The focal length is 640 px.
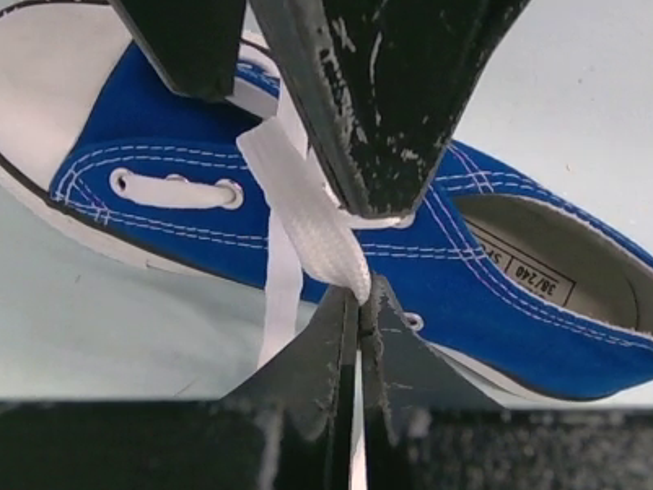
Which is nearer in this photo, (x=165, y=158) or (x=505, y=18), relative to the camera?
(x=505, y=18)

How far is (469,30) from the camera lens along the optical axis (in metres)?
0.084

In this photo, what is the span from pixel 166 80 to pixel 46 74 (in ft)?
0.298

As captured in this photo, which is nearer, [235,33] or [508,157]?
[235,33]

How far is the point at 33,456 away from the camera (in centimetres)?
3.5

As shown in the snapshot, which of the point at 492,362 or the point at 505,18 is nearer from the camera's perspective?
the point at 505,18

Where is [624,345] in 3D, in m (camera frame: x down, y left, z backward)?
(0.028, -0.083, -0.172)

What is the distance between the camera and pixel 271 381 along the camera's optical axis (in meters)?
0.089

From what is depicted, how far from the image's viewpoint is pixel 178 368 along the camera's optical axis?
23.1 cm

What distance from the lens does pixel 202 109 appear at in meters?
0.202

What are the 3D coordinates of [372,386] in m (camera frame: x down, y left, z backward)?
(0.020, -0.006, -0.089)

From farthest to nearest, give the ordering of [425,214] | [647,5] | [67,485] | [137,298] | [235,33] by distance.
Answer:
[647,5] > [137,298] > [425,214] > [235,33] > [67,485]

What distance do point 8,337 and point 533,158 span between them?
0.677ft

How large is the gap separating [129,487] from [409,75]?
0.063 meters

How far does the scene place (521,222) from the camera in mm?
203

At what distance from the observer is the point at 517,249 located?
227mm

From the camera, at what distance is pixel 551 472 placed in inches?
1.27

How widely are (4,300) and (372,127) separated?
0.194 meters

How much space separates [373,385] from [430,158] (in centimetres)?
3.4

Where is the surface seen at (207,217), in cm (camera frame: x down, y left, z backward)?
(-0.8, 3.5, -19.2)

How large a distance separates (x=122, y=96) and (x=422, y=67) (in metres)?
0.142

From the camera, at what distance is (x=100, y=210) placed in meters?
0.203

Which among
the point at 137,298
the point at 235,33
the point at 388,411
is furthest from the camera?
the point at 137,298
